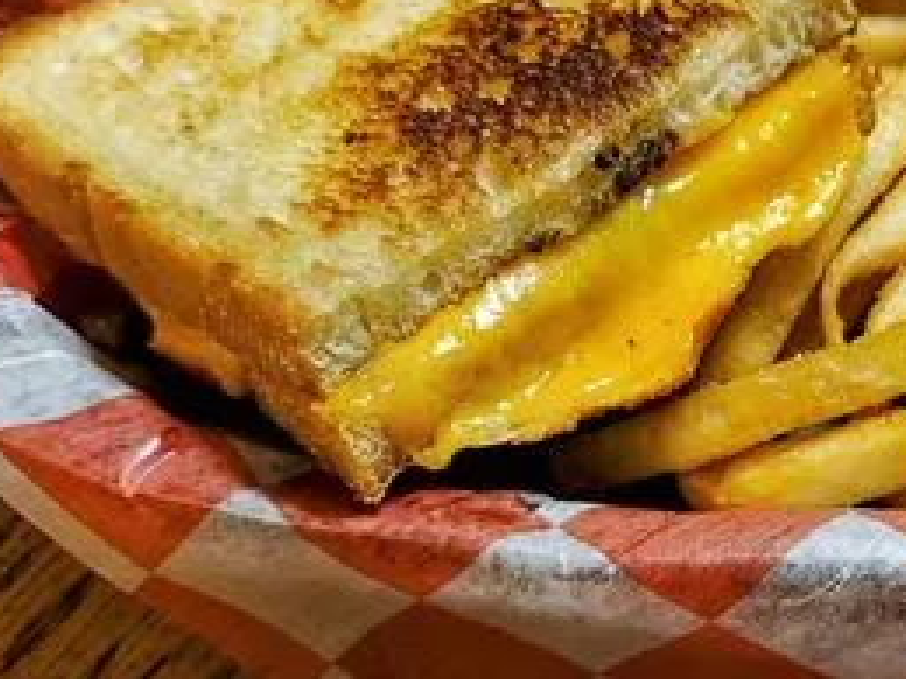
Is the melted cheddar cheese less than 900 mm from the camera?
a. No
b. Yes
b

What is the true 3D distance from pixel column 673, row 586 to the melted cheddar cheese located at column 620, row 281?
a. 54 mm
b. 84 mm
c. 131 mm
a

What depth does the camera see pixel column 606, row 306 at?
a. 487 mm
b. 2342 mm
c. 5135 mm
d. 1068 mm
a

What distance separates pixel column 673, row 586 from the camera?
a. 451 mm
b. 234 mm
a

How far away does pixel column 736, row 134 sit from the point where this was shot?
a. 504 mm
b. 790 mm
a

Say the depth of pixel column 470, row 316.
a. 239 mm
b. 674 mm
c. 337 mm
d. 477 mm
d

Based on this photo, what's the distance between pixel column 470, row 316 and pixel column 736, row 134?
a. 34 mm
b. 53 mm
b

